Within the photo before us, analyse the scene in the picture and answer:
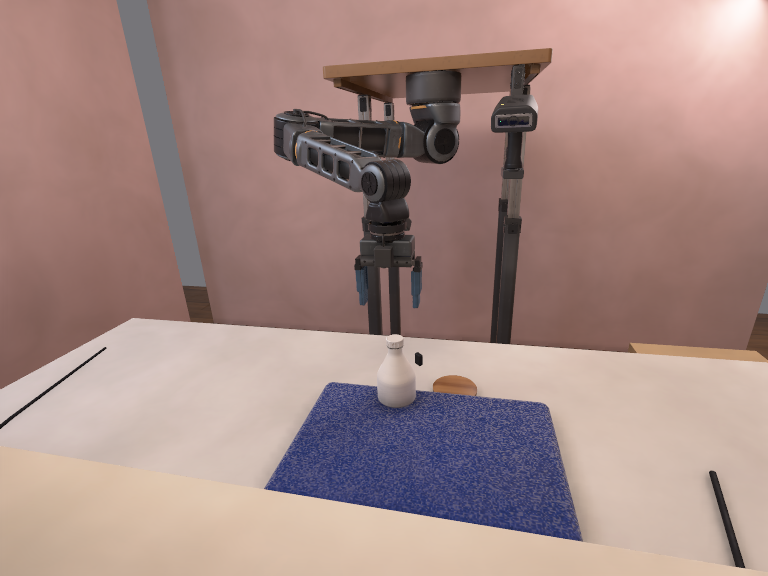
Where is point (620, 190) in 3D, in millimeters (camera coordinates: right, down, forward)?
(1244, -513, 2105)

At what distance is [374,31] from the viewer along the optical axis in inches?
82.16

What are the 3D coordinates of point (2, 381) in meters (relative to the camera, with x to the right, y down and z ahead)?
(-1.493, 0.366, 1.566)

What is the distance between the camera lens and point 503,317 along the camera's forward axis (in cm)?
149.5

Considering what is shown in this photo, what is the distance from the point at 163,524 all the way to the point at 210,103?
105.06 inches

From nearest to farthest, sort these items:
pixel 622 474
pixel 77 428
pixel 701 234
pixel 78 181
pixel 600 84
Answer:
pixel 622 474, pixel 77 428, pixel 78 181, pixel 600 84, pixel 701 234

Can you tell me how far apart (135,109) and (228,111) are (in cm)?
49.1

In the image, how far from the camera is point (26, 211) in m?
1.62

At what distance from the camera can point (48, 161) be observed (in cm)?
169.8

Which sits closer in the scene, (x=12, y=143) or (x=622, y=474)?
(x=622, y=474)

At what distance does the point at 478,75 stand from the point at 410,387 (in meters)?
0.89

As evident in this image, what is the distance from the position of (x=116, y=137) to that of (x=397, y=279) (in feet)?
5.19

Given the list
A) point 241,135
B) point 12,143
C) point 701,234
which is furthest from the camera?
point 241,135

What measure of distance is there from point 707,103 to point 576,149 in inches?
22.97

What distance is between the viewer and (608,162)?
2071 millimetres

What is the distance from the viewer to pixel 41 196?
1677mm

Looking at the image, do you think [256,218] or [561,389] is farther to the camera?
[256,218]

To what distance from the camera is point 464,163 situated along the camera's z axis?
222.3 centimetres

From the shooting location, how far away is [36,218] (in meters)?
1.66

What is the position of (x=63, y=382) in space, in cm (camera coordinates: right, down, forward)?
(-80.6, 23.8, 100.6)

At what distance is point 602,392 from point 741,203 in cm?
184.5

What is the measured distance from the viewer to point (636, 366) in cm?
97.9
